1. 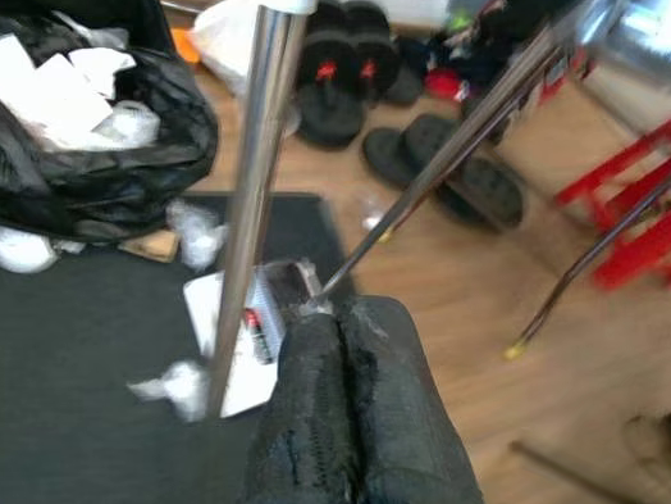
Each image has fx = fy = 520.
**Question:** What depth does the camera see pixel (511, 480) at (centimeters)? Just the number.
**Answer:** 97.9

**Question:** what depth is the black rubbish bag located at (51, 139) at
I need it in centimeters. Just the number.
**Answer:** 79.2

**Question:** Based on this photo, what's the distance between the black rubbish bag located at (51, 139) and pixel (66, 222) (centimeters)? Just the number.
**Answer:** 13.3

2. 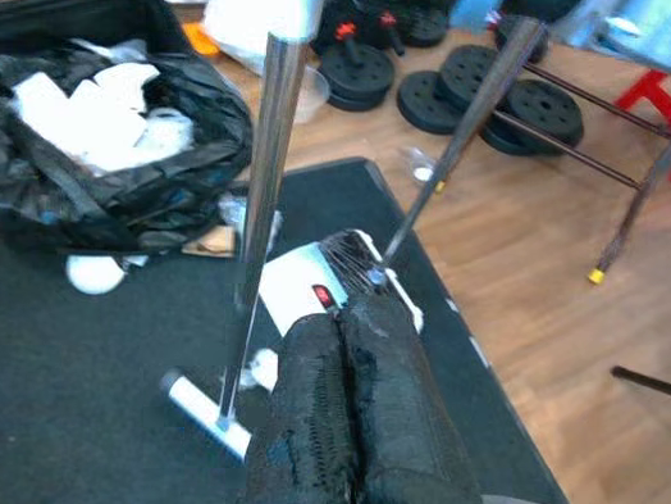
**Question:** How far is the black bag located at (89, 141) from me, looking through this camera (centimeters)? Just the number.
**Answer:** 85.1

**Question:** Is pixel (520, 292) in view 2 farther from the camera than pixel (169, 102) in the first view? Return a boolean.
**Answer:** true

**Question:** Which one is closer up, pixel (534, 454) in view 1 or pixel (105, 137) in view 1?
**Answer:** pixel (105, 137) in view 1

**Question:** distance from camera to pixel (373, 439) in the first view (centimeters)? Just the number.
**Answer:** 7.0

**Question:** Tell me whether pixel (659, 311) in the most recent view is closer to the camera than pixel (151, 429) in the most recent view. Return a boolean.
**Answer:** false

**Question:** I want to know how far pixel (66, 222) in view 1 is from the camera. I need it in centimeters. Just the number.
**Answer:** 81.1

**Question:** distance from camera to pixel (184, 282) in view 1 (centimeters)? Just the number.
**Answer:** 92.0

